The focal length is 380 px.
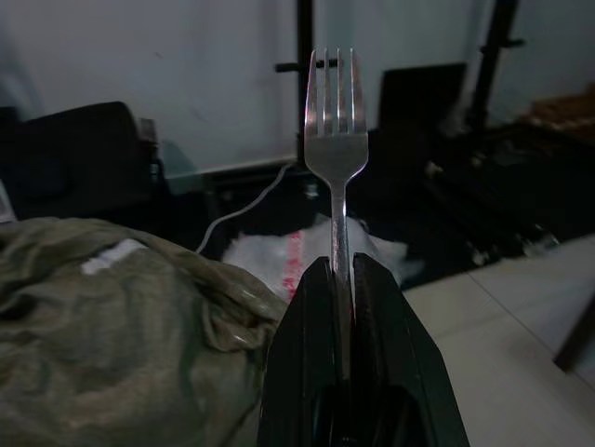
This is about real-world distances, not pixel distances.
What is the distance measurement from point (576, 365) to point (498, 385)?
19.9 centimetres

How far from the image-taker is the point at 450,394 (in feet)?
0.216

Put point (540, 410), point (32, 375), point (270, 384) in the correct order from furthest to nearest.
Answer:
point (540, 410) > point (32, 375) > point (270, 384)

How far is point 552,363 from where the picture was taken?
96.5cm

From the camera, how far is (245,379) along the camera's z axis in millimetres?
622

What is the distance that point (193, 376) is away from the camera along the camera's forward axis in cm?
59.8

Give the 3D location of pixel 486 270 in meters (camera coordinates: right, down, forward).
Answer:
(0.638, 0.172, 1.254)

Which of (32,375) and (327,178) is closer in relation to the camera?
(327,178)

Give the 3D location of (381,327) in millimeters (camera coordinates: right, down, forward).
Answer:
(17, 22, 76)

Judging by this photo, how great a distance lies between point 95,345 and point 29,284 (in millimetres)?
192

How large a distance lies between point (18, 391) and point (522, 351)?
3.620ft

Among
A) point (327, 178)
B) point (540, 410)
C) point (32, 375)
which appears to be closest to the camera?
point (327, 178)

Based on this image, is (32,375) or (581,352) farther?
(581,352)

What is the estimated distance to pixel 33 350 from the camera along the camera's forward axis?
22.67 inches

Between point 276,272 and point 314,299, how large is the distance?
896 mm

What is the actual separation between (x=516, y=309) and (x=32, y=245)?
1.227 m

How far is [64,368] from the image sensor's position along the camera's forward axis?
0.566 meters

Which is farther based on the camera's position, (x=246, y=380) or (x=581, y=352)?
(x=581, y=352)

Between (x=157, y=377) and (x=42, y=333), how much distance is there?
0.190m

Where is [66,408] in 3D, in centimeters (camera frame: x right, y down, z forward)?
(-32.9, 27.2, 54.2)

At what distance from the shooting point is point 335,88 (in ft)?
0.485

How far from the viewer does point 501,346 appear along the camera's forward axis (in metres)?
1.011

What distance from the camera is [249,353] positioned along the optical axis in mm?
650
